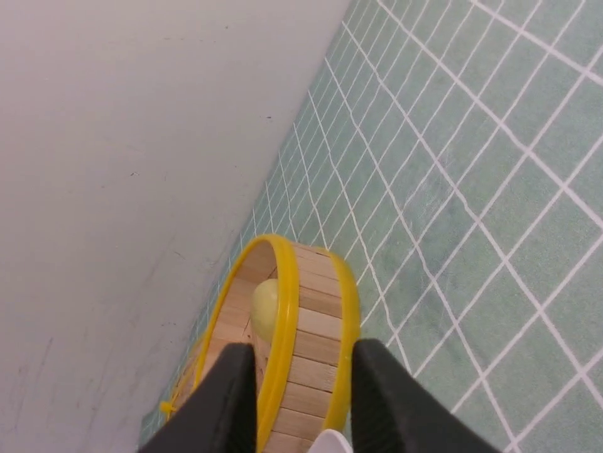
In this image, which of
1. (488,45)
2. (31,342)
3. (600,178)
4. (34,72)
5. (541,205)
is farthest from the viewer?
(31,342)

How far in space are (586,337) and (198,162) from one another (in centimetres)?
65.7

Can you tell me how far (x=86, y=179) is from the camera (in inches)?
32.32

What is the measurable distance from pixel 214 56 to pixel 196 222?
260mm

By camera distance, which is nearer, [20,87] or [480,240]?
[480,240]

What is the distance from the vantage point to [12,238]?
85.3 centimetres

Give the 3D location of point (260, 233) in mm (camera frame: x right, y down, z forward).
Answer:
(-58, 9, 797)

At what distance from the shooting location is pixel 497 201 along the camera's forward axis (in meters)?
0.340

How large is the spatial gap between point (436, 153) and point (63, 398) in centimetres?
92.0

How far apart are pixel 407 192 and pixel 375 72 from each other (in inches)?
7.30

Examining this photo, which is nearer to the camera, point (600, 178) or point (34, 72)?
point (600, 178)

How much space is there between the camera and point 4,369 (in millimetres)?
989

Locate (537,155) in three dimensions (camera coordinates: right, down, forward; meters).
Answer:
(0.129, -0.039, 0.320)

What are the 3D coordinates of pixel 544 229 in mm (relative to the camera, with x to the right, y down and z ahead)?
(124, 2, 298)

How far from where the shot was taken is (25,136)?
77.4 cm

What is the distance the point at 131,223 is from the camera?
87.1 centimetres

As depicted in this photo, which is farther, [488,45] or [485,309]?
[488,45]

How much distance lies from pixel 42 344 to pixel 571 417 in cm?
92.7

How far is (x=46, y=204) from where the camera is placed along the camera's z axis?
2.726 feet

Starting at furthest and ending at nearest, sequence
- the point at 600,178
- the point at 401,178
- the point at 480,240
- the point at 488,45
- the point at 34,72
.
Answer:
the point at 34,72
the point at 401,178
the point at 488,45
the point at 480,240
the point at 600,178

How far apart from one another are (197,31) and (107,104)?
158mm

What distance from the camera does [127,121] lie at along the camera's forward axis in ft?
2.574

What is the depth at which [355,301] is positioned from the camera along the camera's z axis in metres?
0.455
